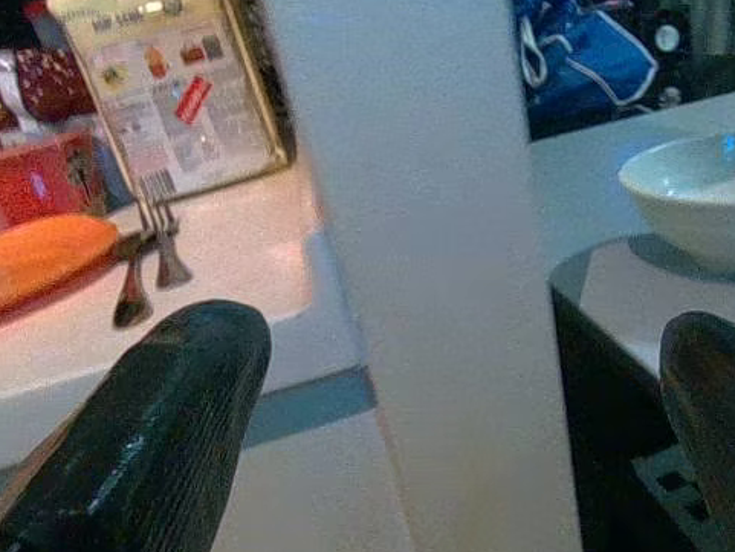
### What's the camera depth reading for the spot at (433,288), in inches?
~11.1 inches.

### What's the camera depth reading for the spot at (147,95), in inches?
~22.6 inches.

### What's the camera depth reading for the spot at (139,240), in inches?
~18.8 inches.

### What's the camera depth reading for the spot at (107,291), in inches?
~15.8 inches.

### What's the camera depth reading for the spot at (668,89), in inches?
~44.5 inches.

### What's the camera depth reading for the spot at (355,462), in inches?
~12.9 inches.

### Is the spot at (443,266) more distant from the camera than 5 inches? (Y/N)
Y.

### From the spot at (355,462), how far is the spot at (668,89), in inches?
~42.6 inches.

